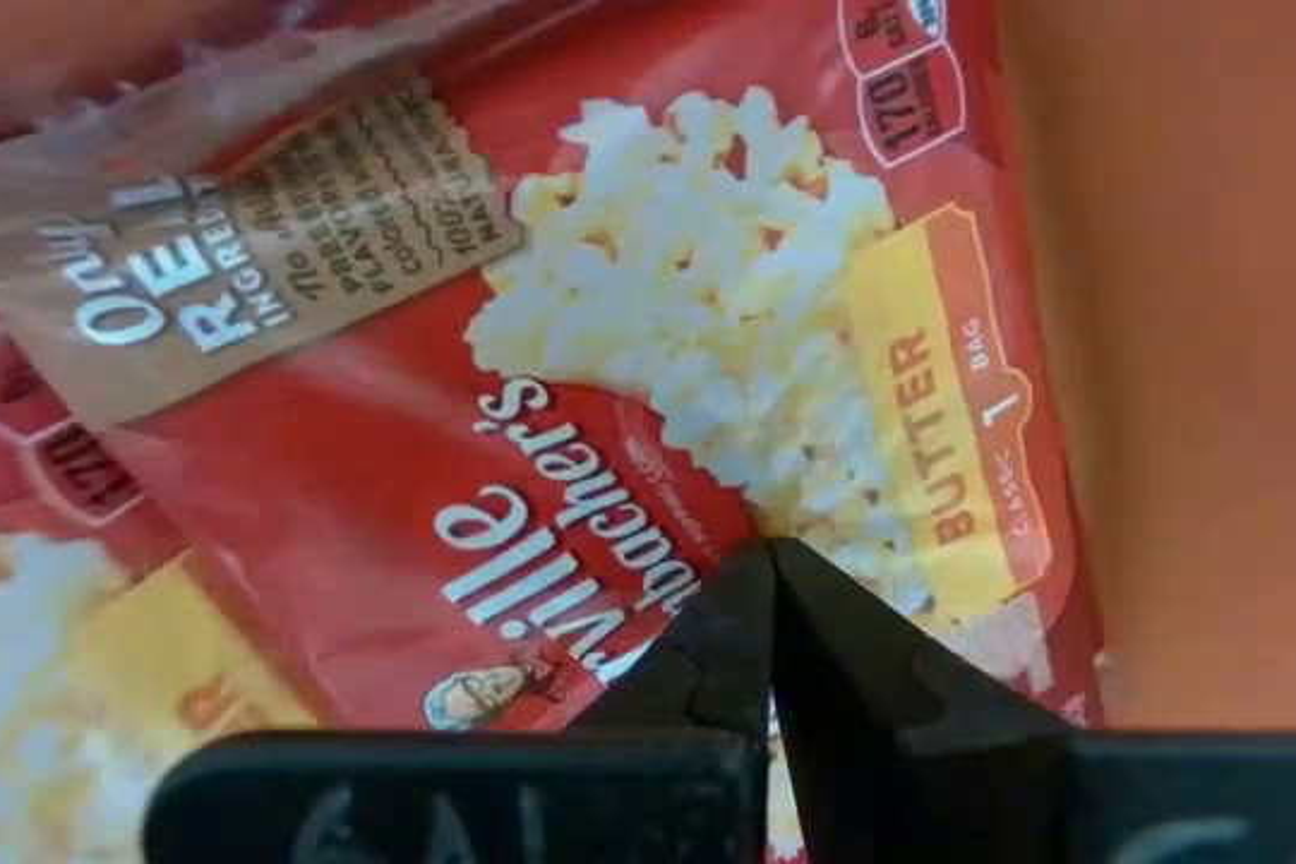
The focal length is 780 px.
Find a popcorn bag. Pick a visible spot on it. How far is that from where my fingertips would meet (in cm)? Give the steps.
Where the fingertips would meet: pixel (762, 571), depth ≈ 10.9 cm
Popcorn bag: pixel (507, 320), depth ≈ 8.7 cm
Forward = object depth - fingertip depth = 8.7 - 10.9 = -2.2 cm
Right of the fingertips ≈ -3.1 cm
Down from the fingertips ≈ -3.2 cm
Straight-line distance = √(forward² + right² + down²) = √((-2.2)² + (-3.1)² + (-3.2)²) = 5.0 cm
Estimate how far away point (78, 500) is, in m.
0.085
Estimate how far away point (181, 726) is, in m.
0.092
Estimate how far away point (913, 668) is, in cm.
6.8
